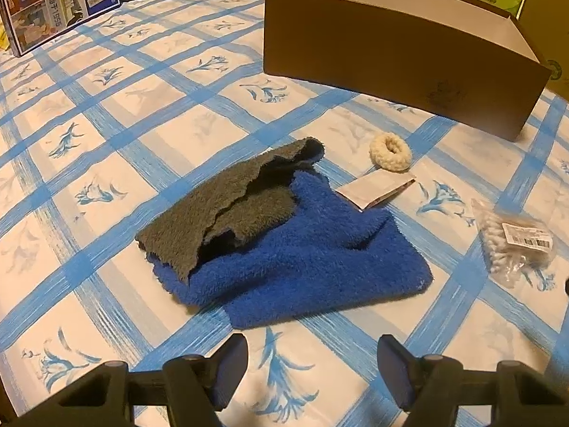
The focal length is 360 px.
<question>What's the straight distance from the cream scrunchie at (x=388, y=150) over to the blue-checked bedsheet at (x=83, y=137)? Round it.</question>
<answer>From the cream scrunchie at (x=388, y=150) to the blue-checked bedsheet at (x=83, y=137) it is 34 cm.</answer>
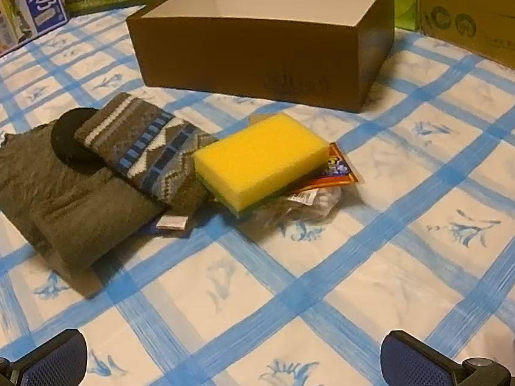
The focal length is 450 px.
<question>What's the straight distance from the brown box at (x=310, y=38) over to the grey knit cloth at (x=75, y=215)? Round it.</question>
<answer>From the brown box at (x=310, y=38) to the grey knit cloth at (x=75, y=215) it is 33 cm.</answer>
